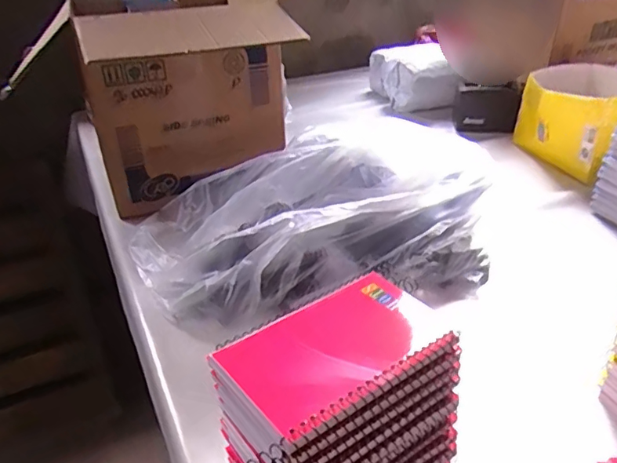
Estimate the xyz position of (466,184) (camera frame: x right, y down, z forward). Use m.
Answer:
(0.207, -0.062, 0.672)

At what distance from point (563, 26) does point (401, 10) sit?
2.185ft

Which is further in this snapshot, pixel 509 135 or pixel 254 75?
pixel 509 135

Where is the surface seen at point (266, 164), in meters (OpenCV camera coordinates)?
(-0.054, -0.086, 0.665)

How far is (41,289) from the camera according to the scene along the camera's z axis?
1379mm

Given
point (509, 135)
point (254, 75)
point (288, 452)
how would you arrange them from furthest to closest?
1. point (509, 135)
2. point (254, 75)
3. point (288, 452)

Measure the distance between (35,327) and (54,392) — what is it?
188 mm

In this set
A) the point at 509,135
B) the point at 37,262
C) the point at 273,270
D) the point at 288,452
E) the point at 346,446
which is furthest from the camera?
the point at 37,262

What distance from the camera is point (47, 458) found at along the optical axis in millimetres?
1311

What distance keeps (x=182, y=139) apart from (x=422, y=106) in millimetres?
583

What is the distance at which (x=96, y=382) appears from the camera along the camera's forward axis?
144.9 centimetres

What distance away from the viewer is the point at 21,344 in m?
1.373

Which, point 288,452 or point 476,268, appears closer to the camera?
point 288,452

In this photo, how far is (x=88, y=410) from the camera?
142.6 centimetres

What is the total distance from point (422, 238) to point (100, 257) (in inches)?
41.52

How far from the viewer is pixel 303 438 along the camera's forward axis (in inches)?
10.04

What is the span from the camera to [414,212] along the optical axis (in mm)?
640

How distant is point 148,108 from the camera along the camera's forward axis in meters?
0.726

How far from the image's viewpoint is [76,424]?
54.84 inches

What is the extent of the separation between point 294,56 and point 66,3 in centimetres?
68.0

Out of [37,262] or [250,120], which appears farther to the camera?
[37,262]

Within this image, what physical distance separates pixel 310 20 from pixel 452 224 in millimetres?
994

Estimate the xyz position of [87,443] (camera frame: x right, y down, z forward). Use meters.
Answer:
(-0.576, 0.553, 1.347)
